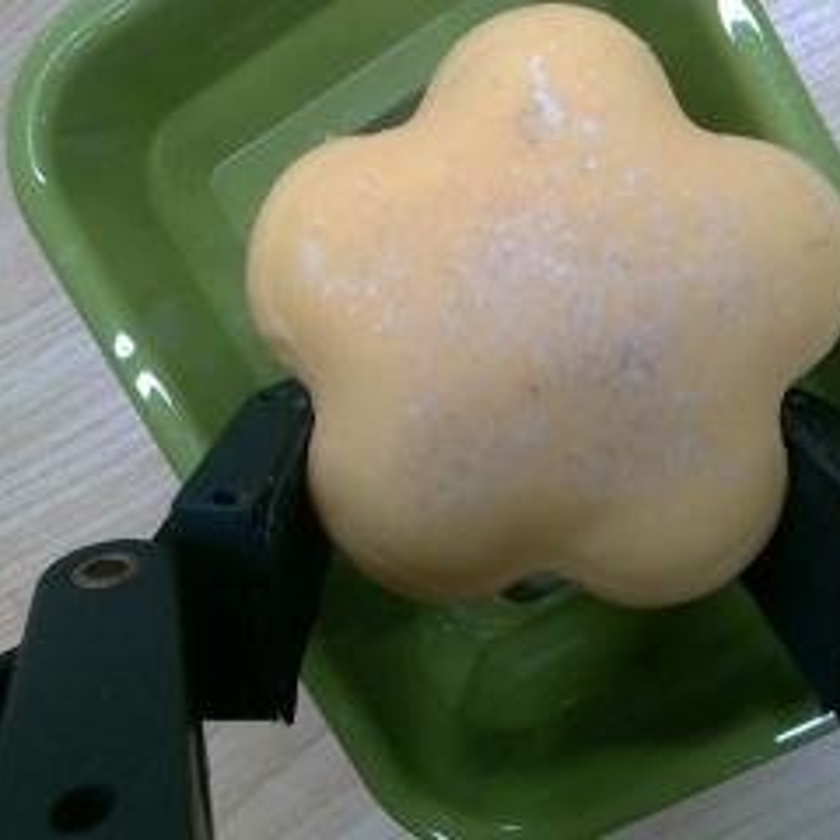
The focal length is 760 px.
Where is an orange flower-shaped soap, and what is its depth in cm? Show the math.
Location: (558, 271)
Edge pixels: (305, 157), (778, 512)
Apparent size = √((778 − 305)² + (512 − 157)²) = 591 px
Real size ≈ 6.2 cm
Depth = focal length × real size ÷ apparent size = 760 × 6.2 ÷ 591 = 8.0 cm
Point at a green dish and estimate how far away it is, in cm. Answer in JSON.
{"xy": [537, 719], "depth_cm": 12.7}
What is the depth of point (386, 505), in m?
0.076
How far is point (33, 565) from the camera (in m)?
0.145
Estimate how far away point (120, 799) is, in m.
0.047
